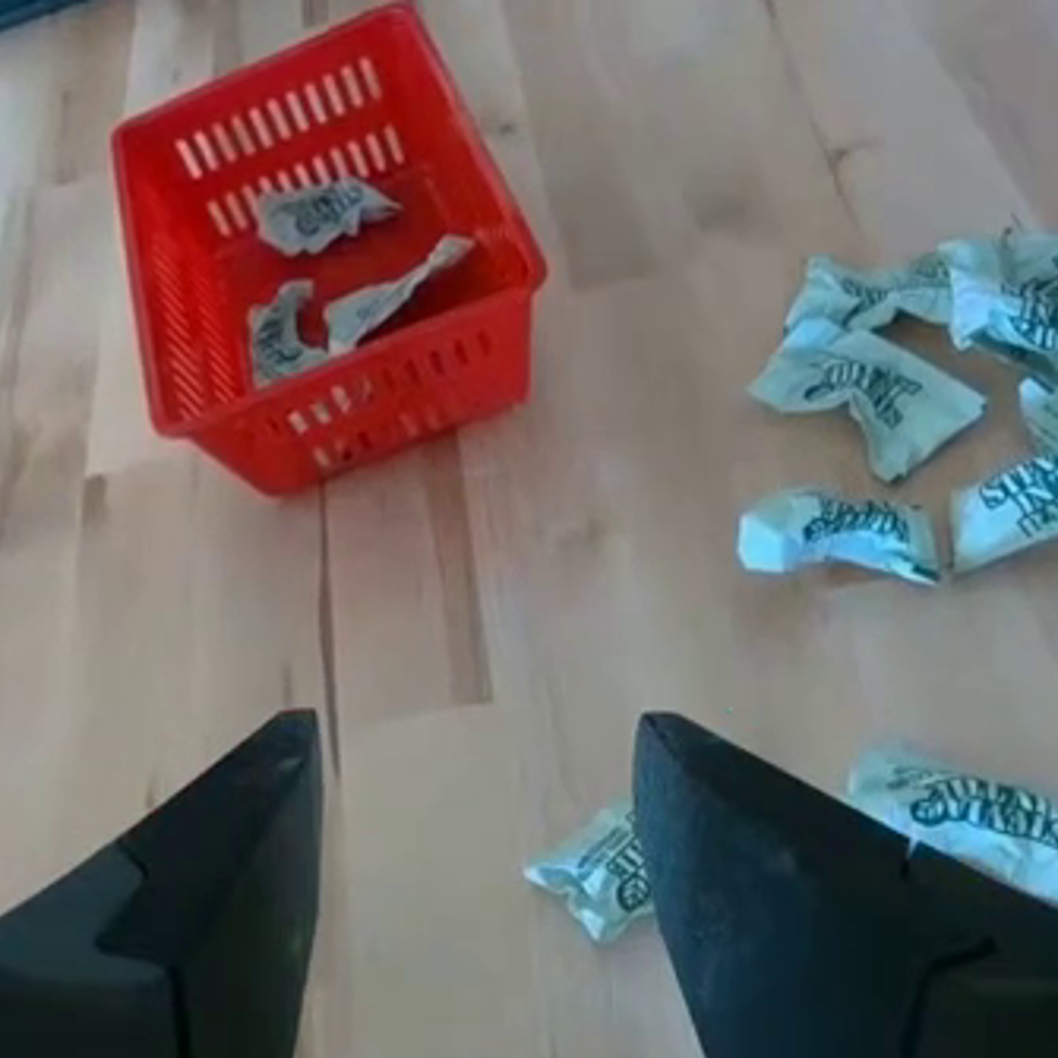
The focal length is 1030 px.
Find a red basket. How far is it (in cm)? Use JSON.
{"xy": [339, 108], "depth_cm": 36.1}
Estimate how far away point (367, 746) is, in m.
0.274
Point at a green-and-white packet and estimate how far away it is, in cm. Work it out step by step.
Position in the image: (592, 870)
Endpoints: (573, 835), (633, 916)
Size in the image = sqrt((633 - 573)^2 + (916 - 835)^2) = 101 px
True size ≈ 2.3 cm
Depth = focal length * true size / size in the image = 1030 * 2.3 / 101 = 23.5 cm
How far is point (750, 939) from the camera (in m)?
0.079
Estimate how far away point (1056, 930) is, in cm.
6.2
